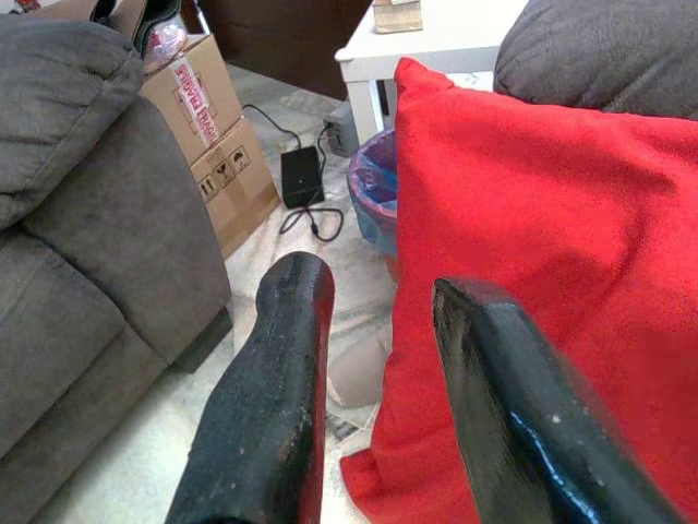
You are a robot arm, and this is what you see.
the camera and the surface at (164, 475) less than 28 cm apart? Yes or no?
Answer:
No.
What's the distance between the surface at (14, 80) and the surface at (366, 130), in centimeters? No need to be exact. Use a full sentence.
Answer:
Measured in 3D, the distance from the surface at (14, 80) to the surface at (366, 130) is 62 cm.
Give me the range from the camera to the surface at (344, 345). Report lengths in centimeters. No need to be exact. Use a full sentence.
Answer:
The estimated depth of the surface at (344, 345) from the camera is 80 cm.
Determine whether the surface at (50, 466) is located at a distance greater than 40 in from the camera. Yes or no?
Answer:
No.
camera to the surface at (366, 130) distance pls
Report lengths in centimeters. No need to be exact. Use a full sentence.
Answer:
The surface at (366, 130) lies at roughly 94 cm from the camera.
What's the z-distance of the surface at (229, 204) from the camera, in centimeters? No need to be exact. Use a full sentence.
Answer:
In this image, the depth of the surface at (229, 204) is roughly 96 cm.
